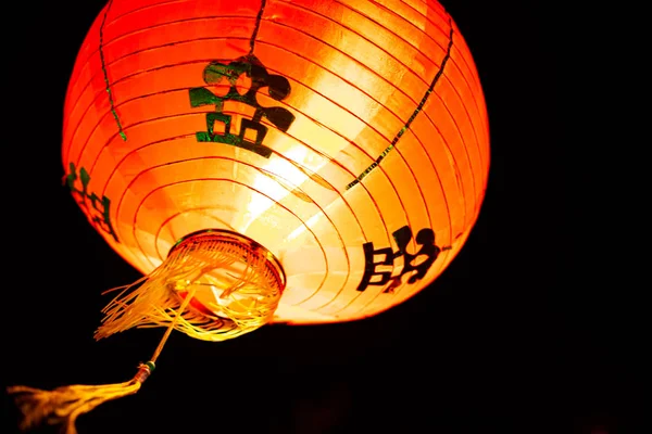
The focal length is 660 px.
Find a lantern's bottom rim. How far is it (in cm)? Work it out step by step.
Location: (227, 282)
Endpoints: (185, 235), (266, 322)
Span in pixels = sqrt((266 - 185)**2 + (322 - 235)**2) = 119 px
True span ~ 8.3 cm
Distance from the camera = focal length * true span / span in pixels = 660 * 8.3 / 119 = 46.0 cm
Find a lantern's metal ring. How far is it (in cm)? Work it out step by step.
Location: (239, 242)
Endpoints: (190, 232), (284, 270)
Span in pixels = sqrt((284 - 190)**2 + (270 - 232)**2) = 101 px
True span ~ 6.8 cm
Distance from the camera = focal length * true span / span in pixels = 660 * 6.8 / 101 = 44.4 cm
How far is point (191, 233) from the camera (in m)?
0.452
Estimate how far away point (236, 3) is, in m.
0.399
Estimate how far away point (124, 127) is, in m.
0.415
